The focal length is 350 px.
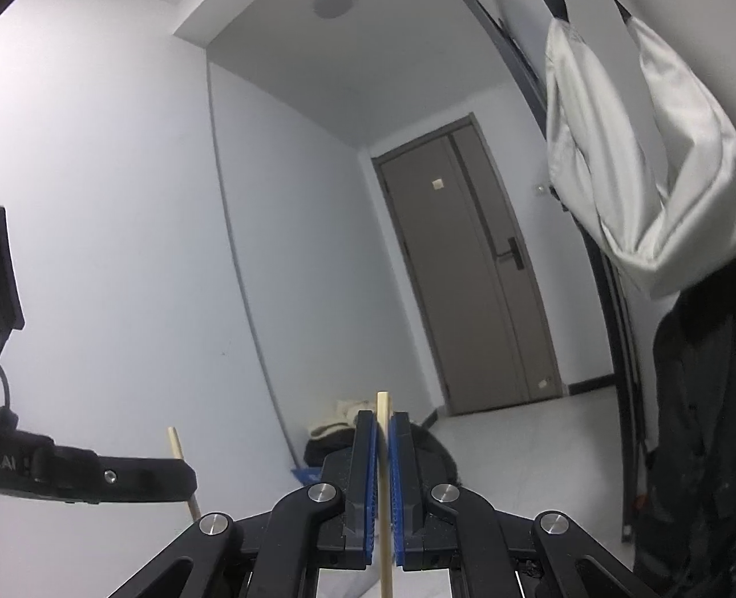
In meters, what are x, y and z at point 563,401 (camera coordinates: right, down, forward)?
(1.235, 0.629, 1.904)

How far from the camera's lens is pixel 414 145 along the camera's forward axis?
2408 mm

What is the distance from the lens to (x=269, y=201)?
5.236ft

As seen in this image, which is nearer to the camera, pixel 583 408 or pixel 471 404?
pixel 583 408

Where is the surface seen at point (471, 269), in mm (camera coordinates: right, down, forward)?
(689, -207, 2286)

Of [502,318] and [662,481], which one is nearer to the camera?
[662,481]

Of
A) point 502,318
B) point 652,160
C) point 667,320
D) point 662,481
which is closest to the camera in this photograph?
point 662,481

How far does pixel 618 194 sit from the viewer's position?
0.776ft

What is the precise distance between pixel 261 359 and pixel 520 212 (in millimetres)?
1775

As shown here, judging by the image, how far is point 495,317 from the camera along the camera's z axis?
2229 millimetres

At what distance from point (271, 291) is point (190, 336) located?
46.1 centimetres

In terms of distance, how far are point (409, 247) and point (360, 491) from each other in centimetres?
248.8

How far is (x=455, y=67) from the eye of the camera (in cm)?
215.4

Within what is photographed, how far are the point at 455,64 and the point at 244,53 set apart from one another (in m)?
1.483

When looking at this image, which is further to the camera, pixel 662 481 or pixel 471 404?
pixel 471 404

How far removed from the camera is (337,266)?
192.8 centimetres

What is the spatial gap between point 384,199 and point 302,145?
789 mm

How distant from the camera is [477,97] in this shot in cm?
211.2

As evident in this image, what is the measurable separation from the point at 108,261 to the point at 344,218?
148.7 centimetres

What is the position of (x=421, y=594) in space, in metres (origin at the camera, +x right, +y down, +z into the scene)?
(0.148, 0.849, 0.746)

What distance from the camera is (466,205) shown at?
226.2 cm

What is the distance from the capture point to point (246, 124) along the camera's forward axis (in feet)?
5.213

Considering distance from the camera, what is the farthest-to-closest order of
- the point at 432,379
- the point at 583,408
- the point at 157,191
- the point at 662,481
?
the point at 432,379 → the point at 583,408 → the point at 157,191 → the point at 662,481
